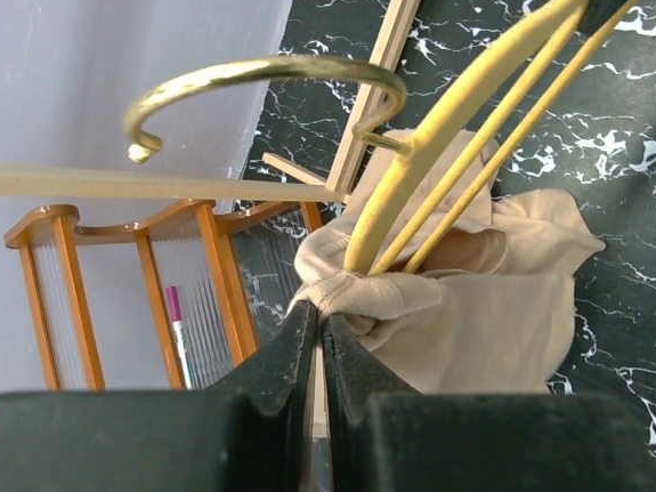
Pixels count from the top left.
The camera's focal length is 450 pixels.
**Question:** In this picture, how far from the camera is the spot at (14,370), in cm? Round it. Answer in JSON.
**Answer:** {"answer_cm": 57}

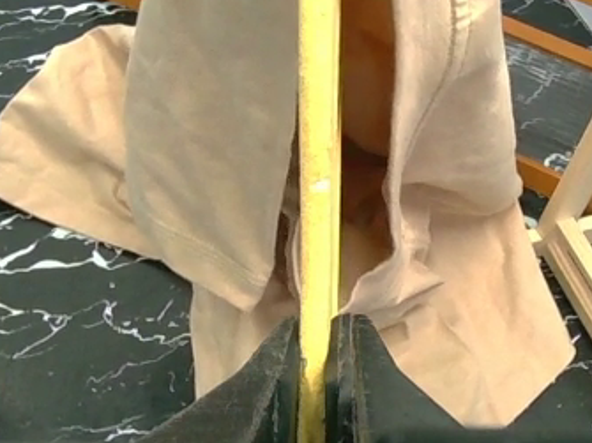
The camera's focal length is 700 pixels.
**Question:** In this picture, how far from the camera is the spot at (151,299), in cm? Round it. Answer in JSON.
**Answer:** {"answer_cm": 48}

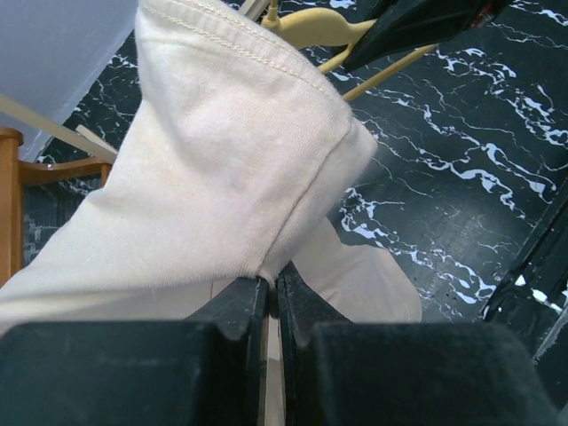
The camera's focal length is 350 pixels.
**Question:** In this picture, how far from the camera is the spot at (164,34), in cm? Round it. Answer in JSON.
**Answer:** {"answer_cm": 13}

